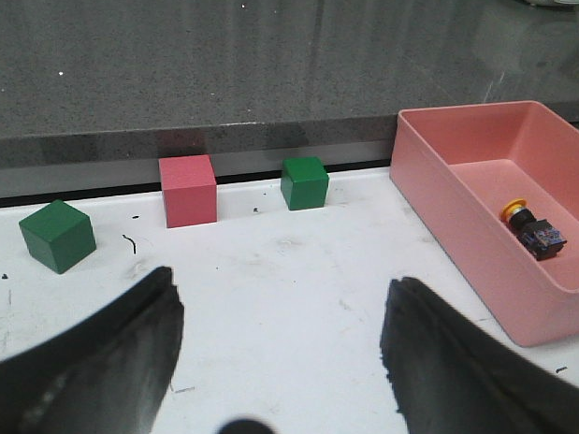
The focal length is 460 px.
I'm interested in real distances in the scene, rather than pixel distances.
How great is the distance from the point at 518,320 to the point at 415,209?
0.197 meters

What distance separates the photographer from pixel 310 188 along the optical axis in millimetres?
576

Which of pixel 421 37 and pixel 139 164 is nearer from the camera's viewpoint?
pixel 139 164

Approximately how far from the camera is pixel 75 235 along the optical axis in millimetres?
477

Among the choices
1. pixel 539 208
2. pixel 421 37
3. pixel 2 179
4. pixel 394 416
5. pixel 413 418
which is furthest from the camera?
pixel 421 37

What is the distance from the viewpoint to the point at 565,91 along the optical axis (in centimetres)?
73.5

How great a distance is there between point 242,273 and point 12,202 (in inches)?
11.65

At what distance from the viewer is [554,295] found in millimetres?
409

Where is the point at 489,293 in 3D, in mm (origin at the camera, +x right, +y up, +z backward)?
(213, -81, -493)

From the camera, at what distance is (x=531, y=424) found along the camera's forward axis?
6.6 centimetres

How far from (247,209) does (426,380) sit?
50.1 centimetres

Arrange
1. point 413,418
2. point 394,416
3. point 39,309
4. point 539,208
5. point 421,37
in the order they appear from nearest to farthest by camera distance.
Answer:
point 413,418 → point 394,416 → point 39,309 → point 539,208 → point 421,37

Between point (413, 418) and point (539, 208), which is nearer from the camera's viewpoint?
point (413, 418)

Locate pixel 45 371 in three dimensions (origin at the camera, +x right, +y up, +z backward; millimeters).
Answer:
(-36, -23, -69)

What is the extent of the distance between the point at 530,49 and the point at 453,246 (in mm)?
547

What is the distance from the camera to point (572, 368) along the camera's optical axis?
0.459 m

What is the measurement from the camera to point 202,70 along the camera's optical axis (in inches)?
25.98

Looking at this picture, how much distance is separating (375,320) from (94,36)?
1.963 feet

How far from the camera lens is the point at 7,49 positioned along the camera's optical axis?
648 mm

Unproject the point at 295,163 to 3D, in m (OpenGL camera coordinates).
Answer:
(0.007, 0.069, -0.588)

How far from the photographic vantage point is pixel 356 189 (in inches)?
25.16

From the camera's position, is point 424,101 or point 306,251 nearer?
point 306,251

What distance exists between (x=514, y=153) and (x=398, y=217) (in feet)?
0.857
